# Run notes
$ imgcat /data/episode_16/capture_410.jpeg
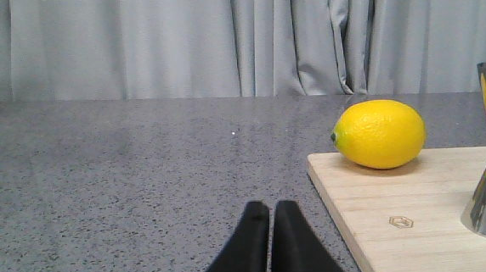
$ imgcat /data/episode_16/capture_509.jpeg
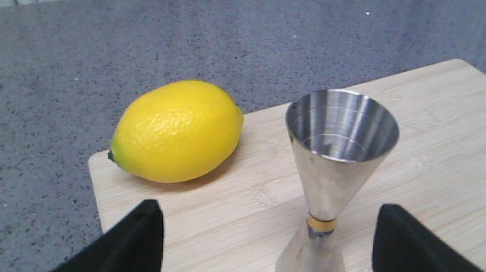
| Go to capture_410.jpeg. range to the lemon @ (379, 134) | 36.5 cm |
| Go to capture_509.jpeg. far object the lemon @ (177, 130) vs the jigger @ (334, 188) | the lemon |
